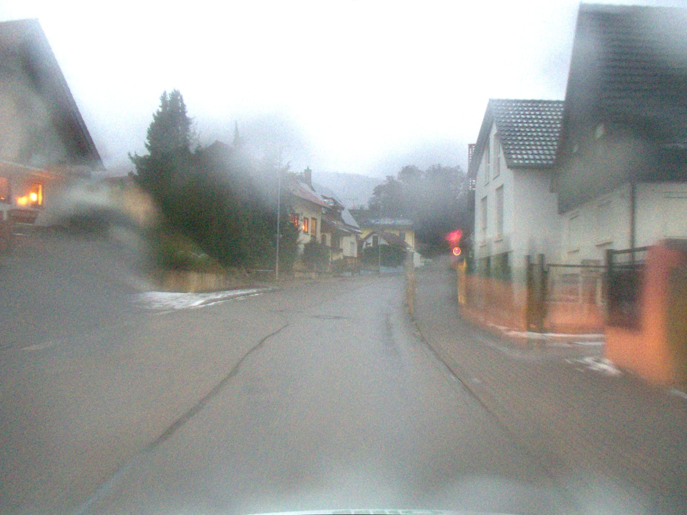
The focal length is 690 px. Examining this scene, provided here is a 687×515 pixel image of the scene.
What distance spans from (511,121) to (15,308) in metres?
21.5

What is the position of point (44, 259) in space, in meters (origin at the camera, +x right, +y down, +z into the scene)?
(-13.29, 0.06, 30.98)

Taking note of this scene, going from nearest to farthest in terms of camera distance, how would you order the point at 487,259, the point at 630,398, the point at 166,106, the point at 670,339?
the point at 630,398, the point at 670,339, the point at 487,259, the point at 166,106

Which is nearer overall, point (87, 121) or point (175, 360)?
point (175, 360)

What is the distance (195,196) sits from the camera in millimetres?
31750

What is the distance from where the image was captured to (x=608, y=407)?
7004 millimetres

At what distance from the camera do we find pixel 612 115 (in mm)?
18520

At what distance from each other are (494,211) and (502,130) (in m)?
3.97

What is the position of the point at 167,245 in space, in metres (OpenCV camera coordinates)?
(-6.93, -0.45, 27.42)

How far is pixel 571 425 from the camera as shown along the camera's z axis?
643 centimetres

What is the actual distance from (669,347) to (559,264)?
20272mm

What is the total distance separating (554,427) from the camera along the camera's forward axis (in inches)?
252

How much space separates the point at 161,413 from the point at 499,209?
26.5 meters

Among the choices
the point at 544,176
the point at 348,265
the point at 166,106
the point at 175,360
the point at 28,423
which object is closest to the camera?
the point at 28,423

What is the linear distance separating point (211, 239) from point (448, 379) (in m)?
24.0

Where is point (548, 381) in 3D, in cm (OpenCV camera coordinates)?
(254, 147, 859)

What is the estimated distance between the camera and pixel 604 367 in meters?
9.33

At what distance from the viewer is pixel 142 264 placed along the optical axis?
88.4 feet

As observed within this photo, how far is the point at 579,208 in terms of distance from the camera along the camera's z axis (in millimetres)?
23056

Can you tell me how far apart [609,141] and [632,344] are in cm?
1161

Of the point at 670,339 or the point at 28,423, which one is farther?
the point at 670,339

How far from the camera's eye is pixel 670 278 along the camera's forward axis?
8173 mm

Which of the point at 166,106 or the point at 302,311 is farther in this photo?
the point at 166,106
